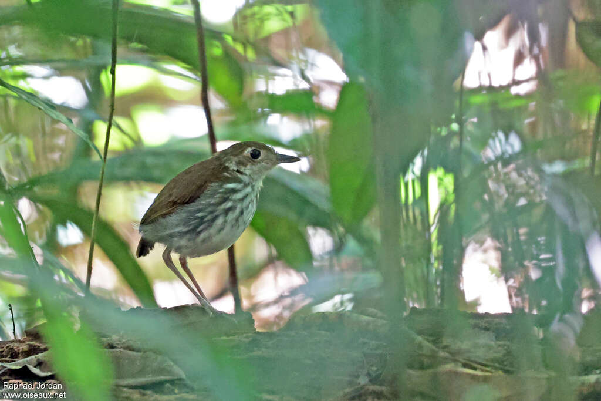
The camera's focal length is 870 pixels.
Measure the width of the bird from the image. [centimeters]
6.1 cm

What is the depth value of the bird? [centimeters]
60.3 cm

